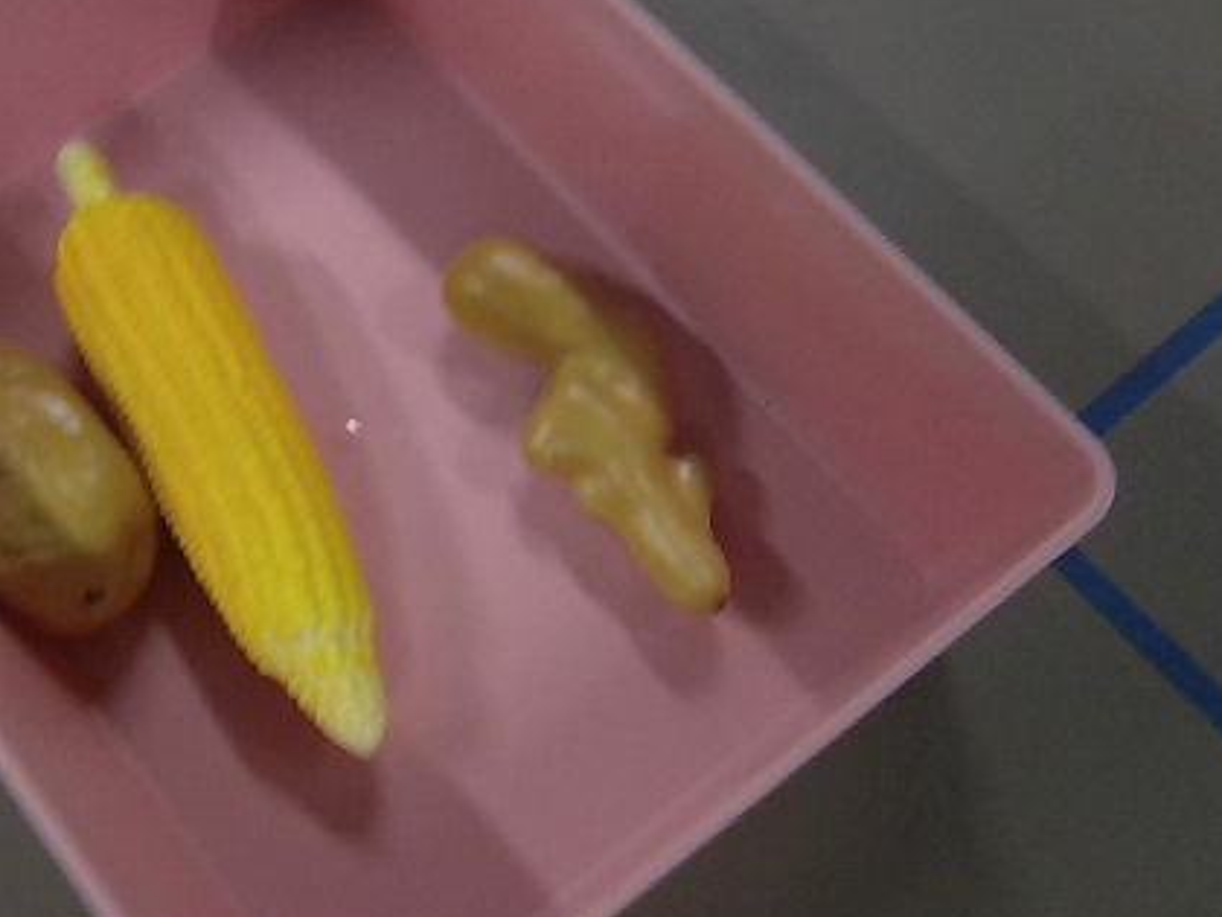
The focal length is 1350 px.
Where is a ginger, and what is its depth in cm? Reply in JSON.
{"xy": [594, 432], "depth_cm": 38.9}
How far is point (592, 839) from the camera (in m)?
0.38
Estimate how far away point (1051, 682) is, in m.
0.39
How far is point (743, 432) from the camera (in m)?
0.42
